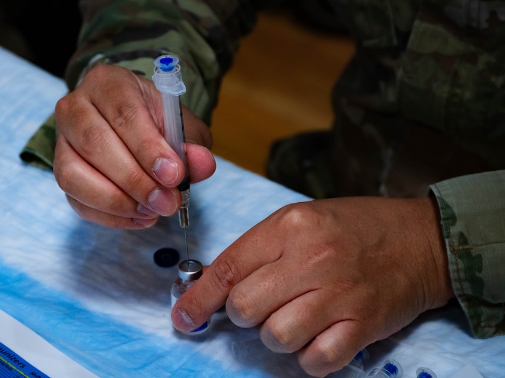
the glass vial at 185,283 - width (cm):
1.5
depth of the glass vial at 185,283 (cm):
50.0
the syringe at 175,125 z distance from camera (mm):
475
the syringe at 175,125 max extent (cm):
10.0
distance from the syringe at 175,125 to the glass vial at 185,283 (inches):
3.3
